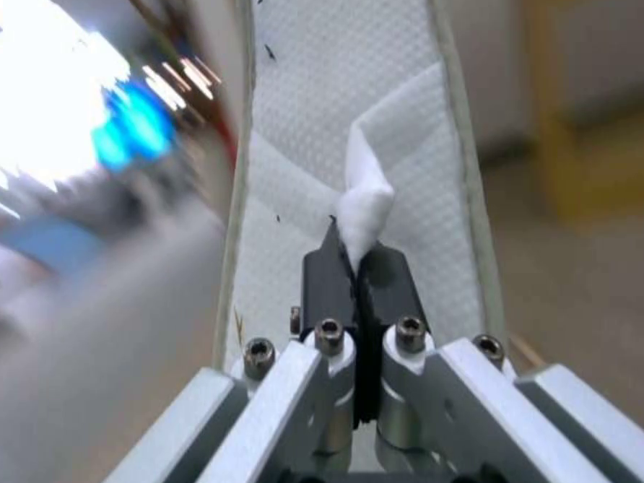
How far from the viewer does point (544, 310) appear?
67.0cm

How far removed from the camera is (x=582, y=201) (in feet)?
2.570

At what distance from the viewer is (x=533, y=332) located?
0.641 m

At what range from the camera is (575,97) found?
1211 mm

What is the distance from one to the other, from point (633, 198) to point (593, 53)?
62.2cm

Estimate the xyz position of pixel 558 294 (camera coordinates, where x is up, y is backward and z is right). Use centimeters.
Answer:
(-7.8, -68.6, 45.9)

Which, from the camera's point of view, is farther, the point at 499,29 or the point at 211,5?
the point at 211,5

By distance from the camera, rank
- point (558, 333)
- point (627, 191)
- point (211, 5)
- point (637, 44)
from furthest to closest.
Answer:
point (211, 5)
point (637, 44)
point (627, 191)
point (558, 333)

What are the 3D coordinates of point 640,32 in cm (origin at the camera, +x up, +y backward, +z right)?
(49.0, -111.7, 99.7)

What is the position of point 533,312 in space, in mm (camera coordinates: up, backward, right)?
(-102, -679, 407)

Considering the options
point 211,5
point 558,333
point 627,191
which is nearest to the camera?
point 558,333

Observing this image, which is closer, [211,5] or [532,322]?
[532,322]

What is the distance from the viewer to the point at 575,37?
1174mm

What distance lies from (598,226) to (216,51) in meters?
1.477

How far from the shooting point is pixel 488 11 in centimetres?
123.2

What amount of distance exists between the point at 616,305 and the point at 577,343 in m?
0.099

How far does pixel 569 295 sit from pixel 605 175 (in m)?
0.258

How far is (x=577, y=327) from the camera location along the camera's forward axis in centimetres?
60.9

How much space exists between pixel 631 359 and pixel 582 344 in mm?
62

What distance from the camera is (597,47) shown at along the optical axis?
1160 mm

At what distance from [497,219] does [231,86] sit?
46.43 inches

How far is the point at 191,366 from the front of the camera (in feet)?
3.613
